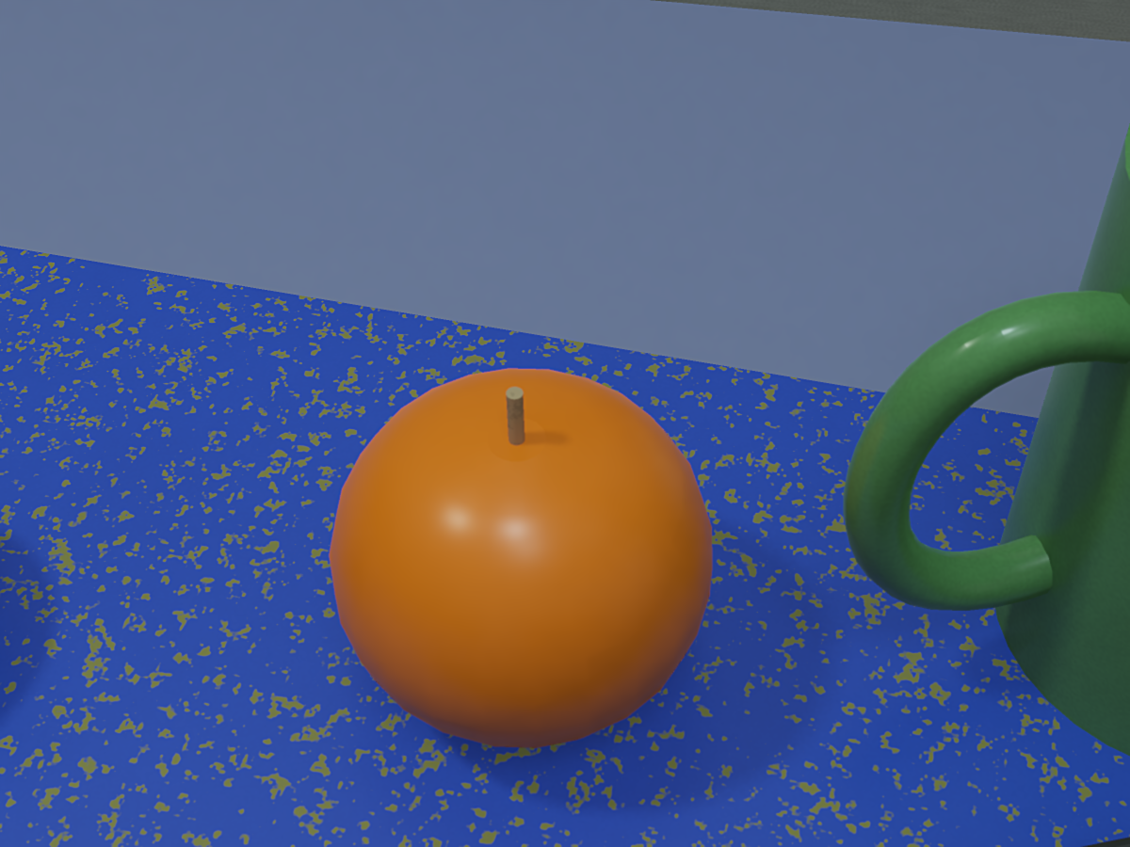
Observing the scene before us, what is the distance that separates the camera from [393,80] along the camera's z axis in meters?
0.400

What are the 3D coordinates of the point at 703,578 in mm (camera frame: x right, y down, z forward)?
(22, 24, 253)

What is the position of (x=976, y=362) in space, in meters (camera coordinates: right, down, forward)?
(0.056, -0.008, 0.220)

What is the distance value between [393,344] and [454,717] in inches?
4.39

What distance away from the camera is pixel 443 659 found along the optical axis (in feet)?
0.781

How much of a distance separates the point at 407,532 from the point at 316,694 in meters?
0.055

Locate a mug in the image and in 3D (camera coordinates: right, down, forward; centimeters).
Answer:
(1055,491), at (7.8, 1.1, 25.6)

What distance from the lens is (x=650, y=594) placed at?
0.789ft

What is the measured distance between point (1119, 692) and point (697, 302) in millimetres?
125

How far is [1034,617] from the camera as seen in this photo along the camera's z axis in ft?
0.894

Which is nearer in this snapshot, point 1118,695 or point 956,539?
point 1118,695

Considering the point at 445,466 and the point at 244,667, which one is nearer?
the point at 445,466

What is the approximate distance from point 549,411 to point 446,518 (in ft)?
0.079

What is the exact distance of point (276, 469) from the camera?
31.5 cm

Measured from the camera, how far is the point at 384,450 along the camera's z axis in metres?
0.250

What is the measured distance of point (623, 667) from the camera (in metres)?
0.242

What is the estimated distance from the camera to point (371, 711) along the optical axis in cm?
27.7

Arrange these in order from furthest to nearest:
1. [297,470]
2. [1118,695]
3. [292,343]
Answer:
1. [292,343]
2. [297,470]
3. [1118,695]
